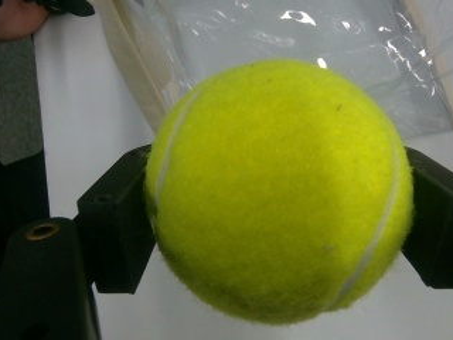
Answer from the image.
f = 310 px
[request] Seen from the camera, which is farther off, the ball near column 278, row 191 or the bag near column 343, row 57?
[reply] The bag
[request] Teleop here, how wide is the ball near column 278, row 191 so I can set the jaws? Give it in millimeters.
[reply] ~69 millimeters
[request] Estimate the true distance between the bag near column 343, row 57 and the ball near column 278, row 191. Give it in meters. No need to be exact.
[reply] ~0.27 meters
